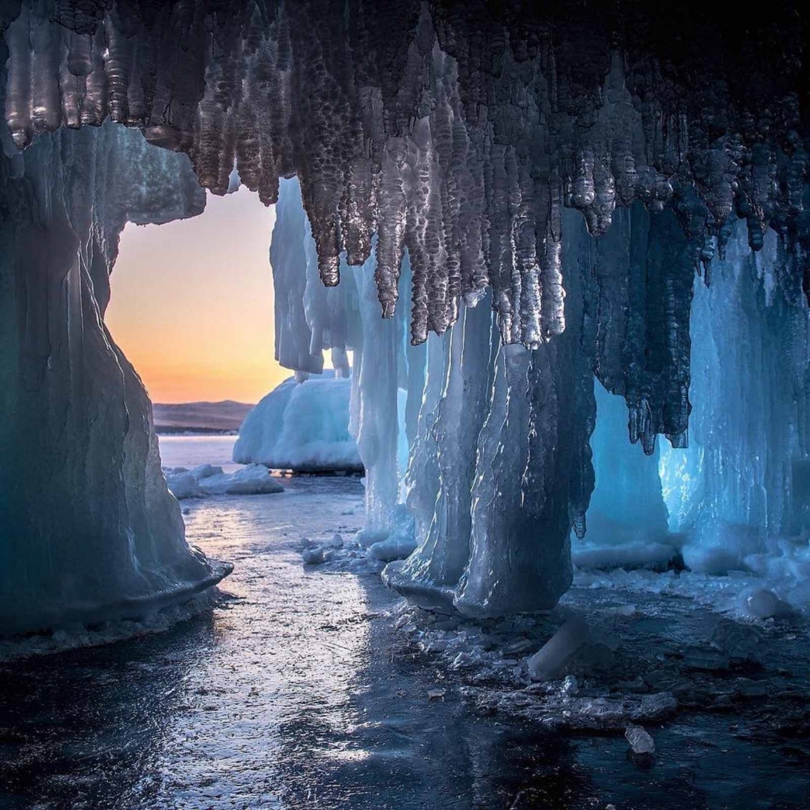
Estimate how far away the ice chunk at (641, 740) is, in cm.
346.9
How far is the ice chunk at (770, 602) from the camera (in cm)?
616.8
